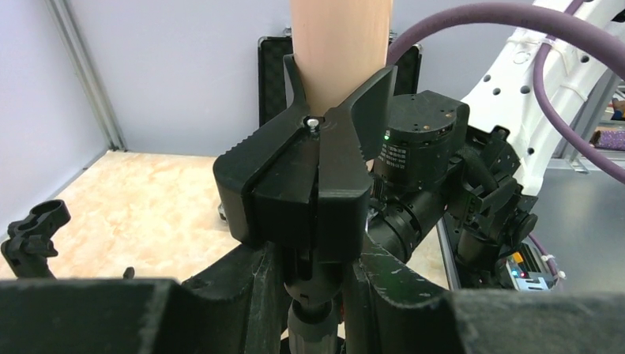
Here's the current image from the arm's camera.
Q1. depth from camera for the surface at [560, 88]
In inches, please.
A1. The camera is 13.2 in from the surface at [560, 88].

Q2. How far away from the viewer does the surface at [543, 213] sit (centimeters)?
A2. Maybe 57.2 cm.

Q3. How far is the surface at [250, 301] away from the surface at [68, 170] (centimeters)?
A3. About 83.1 cm apart.

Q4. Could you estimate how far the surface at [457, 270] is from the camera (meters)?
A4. Maybe 0.475 m.

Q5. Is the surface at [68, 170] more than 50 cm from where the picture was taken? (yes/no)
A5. yes

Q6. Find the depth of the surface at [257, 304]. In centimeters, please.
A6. It's about 6.9 cm away.

